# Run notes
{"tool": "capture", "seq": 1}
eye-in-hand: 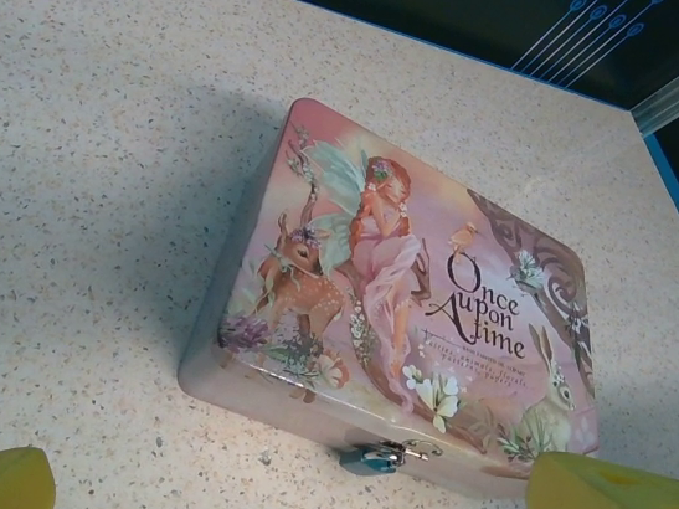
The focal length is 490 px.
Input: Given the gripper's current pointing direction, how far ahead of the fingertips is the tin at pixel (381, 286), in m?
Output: 0.17
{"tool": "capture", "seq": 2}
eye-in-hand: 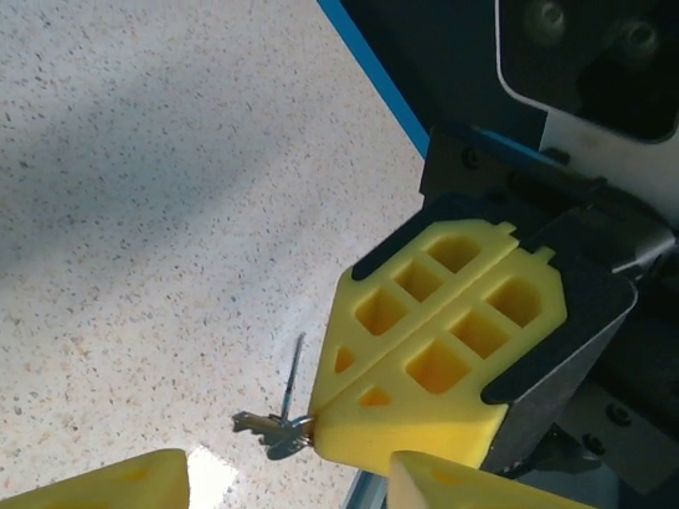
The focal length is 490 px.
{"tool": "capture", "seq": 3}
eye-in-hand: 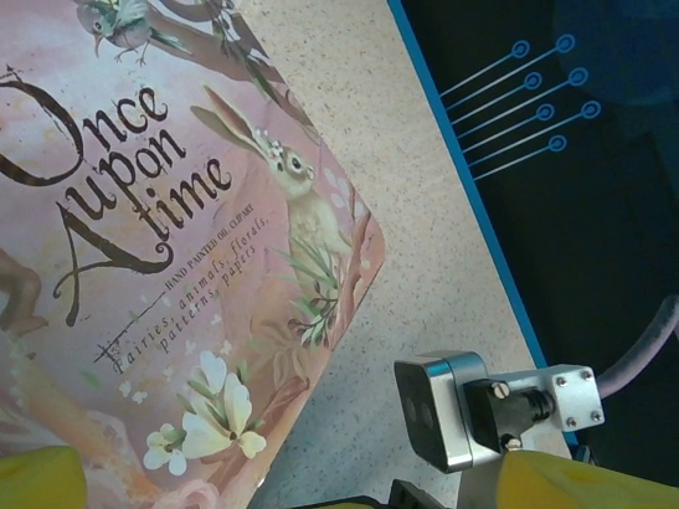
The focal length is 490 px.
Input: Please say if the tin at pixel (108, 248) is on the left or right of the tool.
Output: left
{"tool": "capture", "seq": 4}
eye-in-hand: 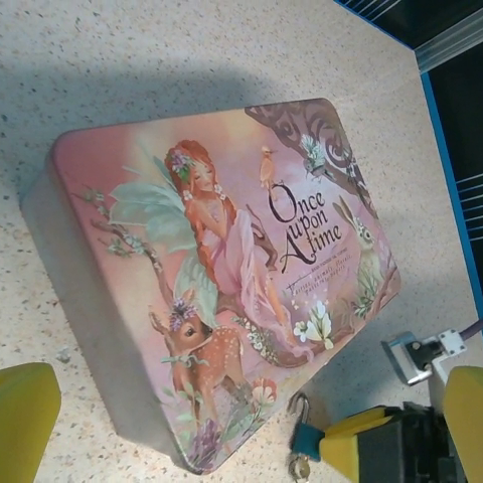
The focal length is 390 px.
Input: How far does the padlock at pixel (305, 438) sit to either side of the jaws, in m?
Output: right: 0.05
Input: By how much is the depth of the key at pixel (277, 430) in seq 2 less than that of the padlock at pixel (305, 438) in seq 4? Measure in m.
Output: 0.23
